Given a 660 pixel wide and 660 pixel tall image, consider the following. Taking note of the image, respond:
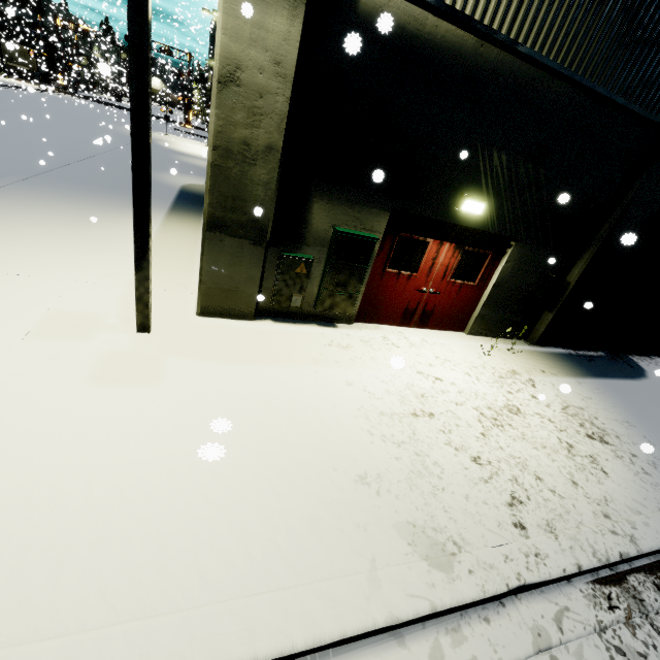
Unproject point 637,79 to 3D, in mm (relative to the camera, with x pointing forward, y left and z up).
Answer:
(5688, -5305, 4310)

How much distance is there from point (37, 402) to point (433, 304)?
6691 mm

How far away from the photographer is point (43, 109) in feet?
86.8

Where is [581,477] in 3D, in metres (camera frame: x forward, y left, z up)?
(4.56, -3.47, -2.04)

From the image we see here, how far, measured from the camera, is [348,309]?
636 cm

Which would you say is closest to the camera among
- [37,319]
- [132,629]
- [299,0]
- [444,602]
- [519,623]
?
[132,629]

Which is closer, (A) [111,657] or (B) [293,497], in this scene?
(A) [111,657]

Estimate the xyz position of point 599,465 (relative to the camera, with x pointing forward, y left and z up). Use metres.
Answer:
(4.89, -4.00, -2.01)

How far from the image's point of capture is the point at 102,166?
13.4 metres

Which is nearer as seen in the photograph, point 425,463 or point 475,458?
point 425,463

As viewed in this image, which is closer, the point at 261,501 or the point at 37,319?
the point at 261,501

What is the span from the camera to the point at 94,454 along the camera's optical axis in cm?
309

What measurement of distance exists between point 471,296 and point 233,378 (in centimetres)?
558

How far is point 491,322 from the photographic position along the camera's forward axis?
7902mm

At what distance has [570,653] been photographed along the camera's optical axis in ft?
9.56

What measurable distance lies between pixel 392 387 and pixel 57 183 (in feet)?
38.4

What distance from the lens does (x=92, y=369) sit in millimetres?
3969

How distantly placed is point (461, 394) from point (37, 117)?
104 feet

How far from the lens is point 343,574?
9.03 feet

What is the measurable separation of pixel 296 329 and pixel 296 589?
4.07 metres

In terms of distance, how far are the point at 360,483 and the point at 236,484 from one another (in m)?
1.29

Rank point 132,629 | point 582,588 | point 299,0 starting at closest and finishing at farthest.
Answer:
point 132,629 → point 582,588 → point 299,0

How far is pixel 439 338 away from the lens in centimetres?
735
